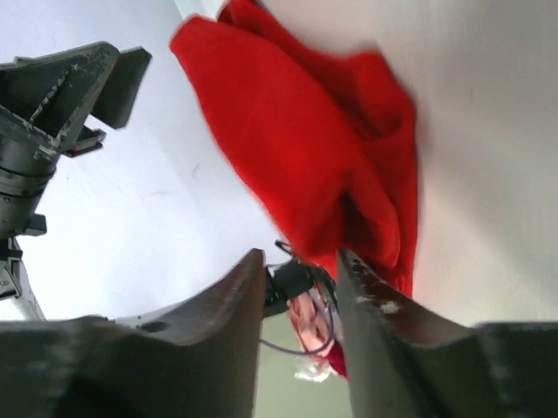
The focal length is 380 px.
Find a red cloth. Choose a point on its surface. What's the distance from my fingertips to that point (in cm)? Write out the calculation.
Where the fingertips would meet: pixel (300, 253), depth: about 14.9 cm
Red cloth: pixel (308, 111), depth: about 16.7 cm
Forward = object depth - fingertip depth = 16.7 - 14.9 = 1.8 cm
Right of the fingertips: about 0.3 cm
Down from the fingertips: about -6.2 cm
Straight-line distance = sqrt(forward^2 + right^2 + down^2) = sqrt(1.8^2 + 0.3^2 + (-6.2)^2) = 6.5 cm
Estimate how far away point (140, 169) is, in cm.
80.1
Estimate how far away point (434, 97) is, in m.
0.130
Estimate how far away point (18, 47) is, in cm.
65.7
